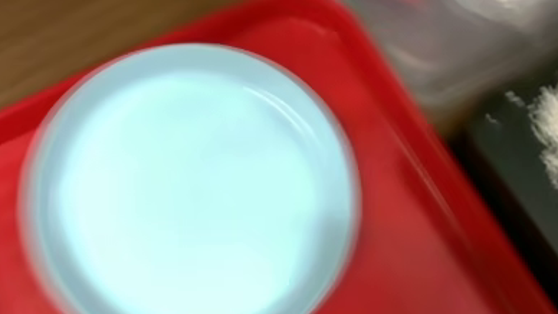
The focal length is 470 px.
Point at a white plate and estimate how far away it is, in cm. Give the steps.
Pixel: (190, 205)
Edge pixels: (23, 203), (357, 203)
Span in pixels = 357 - 23 = 334 px
True span ≈ 18.5 cm
Distance from the camera = focal length · true span / span in pixels = 470 · 18.5 / 334 = 26.0 cm
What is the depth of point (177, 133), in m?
0.287
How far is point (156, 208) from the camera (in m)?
0.276
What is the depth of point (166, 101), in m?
0.288
